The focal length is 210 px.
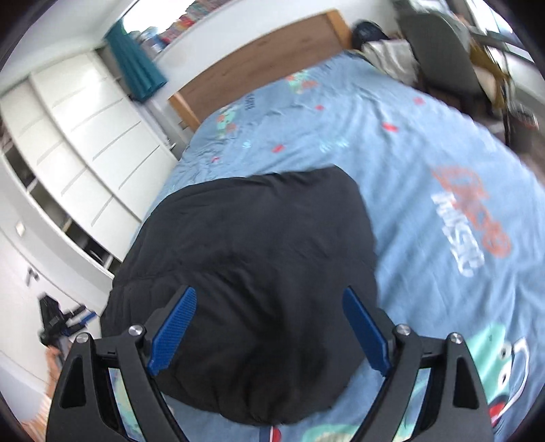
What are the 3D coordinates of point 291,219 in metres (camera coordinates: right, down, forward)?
(0.023, -0.010, 0.221)

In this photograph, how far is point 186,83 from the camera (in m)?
1.353

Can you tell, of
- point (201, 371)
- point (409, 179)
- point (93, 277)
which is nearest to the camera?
point (201, 371)

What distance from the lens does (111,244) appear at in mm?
1041

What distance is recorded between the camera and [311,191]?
0.245 metres

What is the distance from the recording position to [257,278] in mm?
189

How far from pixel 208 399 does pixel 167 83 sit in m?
2.060

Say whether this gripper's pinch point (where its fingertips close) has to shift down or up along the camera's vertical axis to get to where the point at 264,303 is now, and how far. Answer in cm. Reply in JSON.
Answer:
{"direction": "down", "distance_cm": 2.6}

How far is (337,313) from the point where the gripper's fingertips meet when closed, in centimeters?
6.4

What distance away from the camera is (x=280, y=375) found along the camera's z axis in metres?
0.133

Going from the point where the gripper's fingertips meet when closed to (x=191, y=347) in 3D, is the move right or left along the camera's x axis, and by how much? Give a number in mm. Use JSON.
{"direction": "left", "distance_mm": 74}

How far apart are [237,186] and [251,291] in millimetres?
164

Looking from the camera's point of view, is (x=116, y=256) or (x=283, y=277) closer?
(x=283, y=277)

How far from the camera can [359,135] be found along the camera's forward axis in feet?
1.547

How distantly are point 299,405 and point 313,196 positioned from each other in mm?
212

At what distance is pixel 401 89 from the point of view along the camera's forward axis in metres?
0.560

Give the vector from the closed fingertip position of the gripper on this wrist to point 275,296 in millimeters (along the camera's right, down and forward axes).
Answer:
(4, 21, 40)

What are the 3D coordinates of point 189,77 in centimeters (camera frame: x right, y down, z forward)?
(-67.2, -127.0, 130.7)

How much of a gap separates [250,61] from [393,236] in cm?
157.9

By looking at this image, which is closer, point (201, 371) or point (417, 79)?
point (201, 371)

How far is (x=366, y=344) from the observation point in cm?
7.7

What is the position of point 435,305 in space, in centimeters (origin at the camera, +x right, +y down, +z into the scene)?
(19.4, 9.0, 17.6)

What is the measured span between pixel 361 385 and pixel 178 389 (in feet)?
0.625

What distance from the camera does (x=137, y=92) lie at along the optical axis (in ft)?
4.187

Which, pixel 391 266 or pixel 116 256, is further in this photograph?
pixel 116 256

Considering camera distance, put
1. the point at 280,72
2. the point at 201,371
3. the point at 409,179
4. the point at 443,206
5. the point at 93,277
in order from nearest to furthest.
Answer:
1. the point at 201,371
2. the point at 443,206
3. the point at 409,179
4. the point at 93,277
5. the point at 280,72

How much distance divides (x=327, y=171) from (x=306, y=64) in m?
1.425
